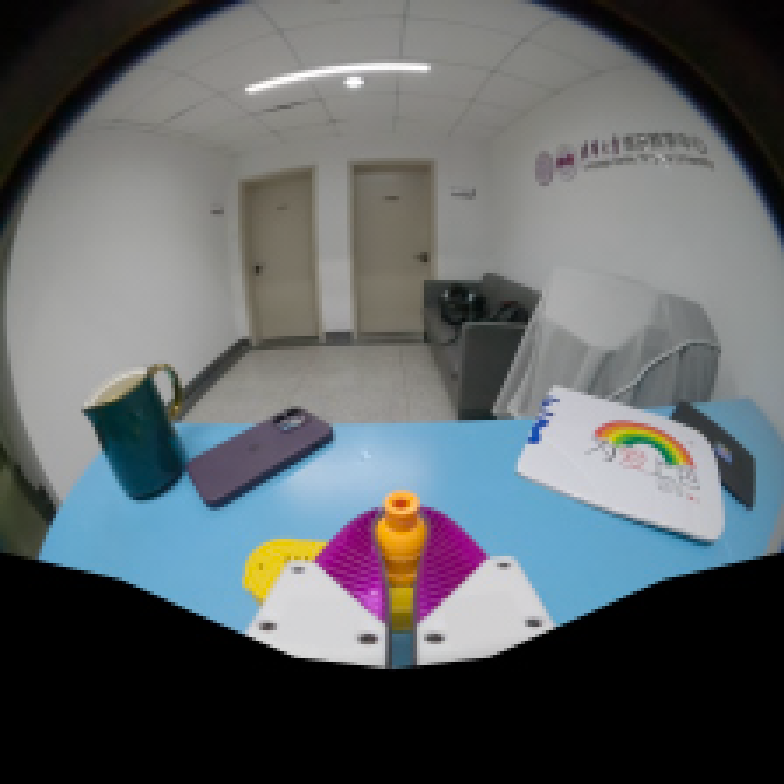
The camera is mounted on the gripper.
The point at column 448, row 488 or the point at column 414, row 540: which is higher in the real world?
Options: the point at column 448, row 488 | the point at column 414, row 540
the point at column 414, row 540

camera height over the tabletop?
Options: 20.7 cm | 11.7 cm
20.7 cm

